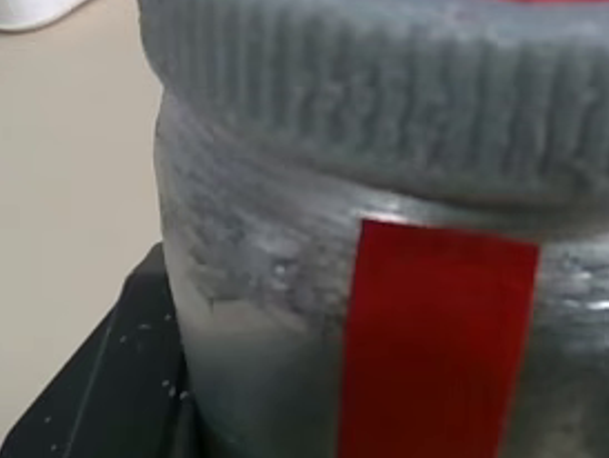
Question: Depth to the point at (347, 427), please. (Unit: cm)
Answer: about 5.6 cm

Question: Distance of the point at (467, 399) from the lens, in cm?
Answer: about 5.4 cm

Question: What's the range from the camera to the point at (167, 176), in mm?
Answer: about 61 mm

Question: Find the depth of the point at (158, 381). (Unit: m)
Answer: about 0.067 m

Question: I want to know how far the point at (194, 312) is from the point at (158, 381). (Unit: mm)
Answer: about 8 mm

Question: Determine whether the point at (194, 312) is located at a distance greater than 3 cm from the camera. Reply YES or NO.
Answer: YES

